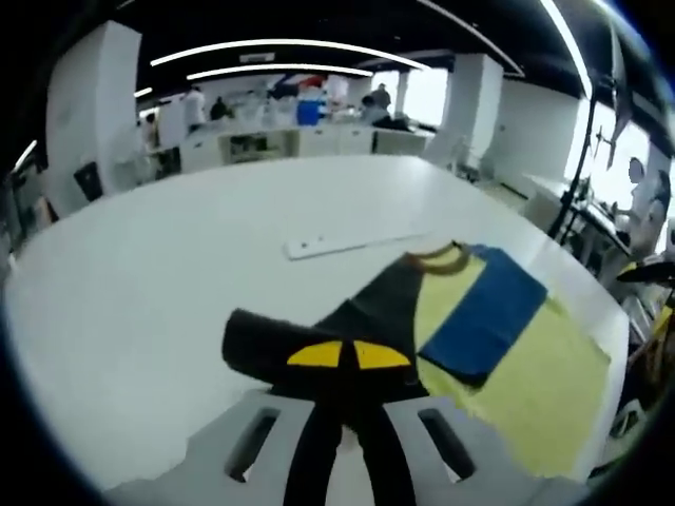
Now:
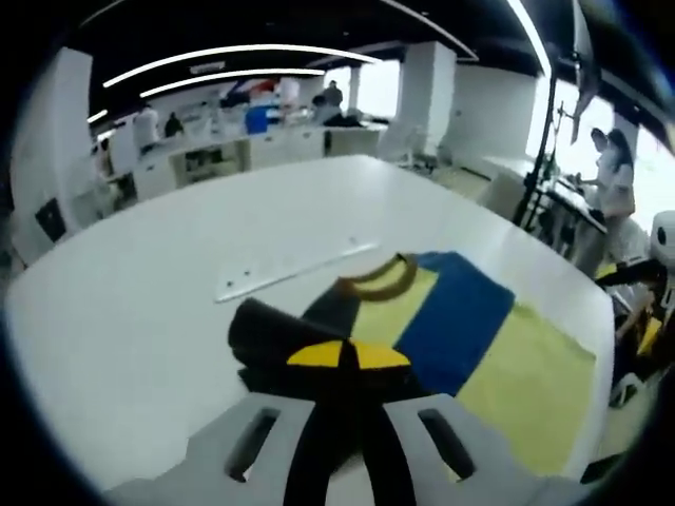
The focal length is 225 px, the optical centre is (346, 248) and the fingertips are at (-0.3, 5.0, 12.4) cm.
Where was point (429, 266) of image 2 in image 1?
[479, 255]
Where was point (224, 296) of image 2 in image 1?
[297, 255]
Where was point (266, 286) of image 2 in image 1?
[338, 251]
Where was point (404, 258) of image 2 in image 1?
[459, 245]
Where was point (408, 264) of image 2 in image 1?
[462, 250]
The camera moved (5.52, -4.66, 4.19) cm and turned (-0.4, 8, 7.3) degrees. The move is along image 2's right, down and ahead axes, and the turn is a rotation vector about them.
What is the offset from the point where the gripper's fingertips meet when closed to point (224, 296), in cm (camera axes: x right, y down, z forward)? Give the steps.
In image 1: (297, 255)
Lens distortion: too large to triangulate
Depth by eye ≈ 27.9 cm
Right of the camera ≈ -17.2 cm
Down from the camera ≈ 6.9 cm
From the fingertips = (right, down, depth) - fingertips = (-17.2, 6.9, 27.9) - (-0.3, 5.0, 12.4) = (-16.9, 1.9, 15.5) cm
Would closing now pinch that exact spot? no
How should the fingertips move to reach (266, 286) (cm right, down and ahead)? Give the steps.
In image 1: (338, 251)
Lens distortion: too large to triangulate
Depth by eye ≈ 30.5 cm
Right of the camera ≈ -11.4 cm
Down from the camera ≈ 5.5 cm
From the fingertips = (right, down, depth) - fingertips = (-11.4, 5.5, 30.5) - (-0.3, 5.0, 12.4) = (-11.1, 0.5, 18.1) cm
Would closing now pinch that exact spot? no
